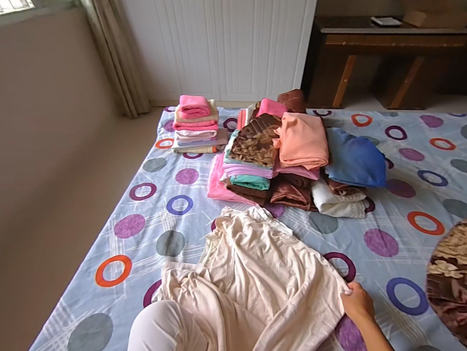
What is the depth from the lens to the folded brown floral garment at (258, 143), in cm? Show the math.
Opposite edges: (265, 113), (254, 163)
Actual span across the line of sight ≈ 17.5 cm
Apparent span = √((265 − 254)² + (163 − 113)²) = 51 px
Focal length ≈ 220 px
Depth = focal length × actual span ÷ apparent span = 220 × 17.5 ÷ 51 = 75.5 cm
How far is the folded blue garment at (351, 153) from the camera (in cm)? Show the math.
Opposite edges: (324, 168), (386, 168)
Actual span across the line of sight ≈ 20.2 cm
Apparent span = 386 − 324 = 62 px
Depth = focal length × actual span ÷ apparent span = 220 × 20.2 ÷ 62 = 71.7 cm
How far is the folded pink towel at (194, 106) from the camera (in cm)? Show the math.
Opposite edges: (178, 110), (210, 110)
Actual span across the line of sight ≈ 13.6 cm
Apparent span = 210 − 178 = 32 px
Depth = focal length × actual span ÷ apparent span = 220 × 13.6 ÷ 32 = 93.5 cm
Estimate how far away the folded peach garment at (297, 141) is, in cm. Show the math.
Opposite edges: (307, 114), (307, 169)
Actual span across the line of sight ≈ 18.0 cm
Apparent span = 169 − 114 = 55 px
Depth = focal length × actual span ÷ apparent span = 220 × 18.0 ÷ 55 = 72.0 cm
